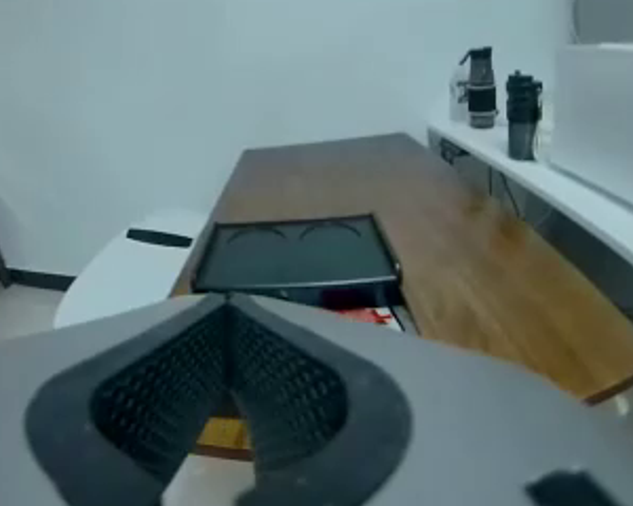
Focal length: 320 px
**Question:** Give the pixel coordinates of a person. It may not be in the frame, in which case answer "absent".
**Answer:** absent

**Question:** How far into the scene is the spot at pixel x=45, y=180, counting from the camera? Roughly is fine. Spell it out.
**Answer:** forty-four inches

